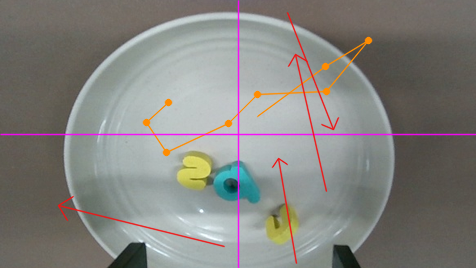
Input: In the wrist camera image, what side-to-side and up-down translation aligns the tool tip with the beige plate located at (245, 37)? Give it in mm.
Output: 1 mm to the right and 112 mm up in the gripper's frame.
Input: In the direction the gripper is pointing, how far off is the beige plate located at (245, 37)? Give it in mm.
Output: About 22 mm.
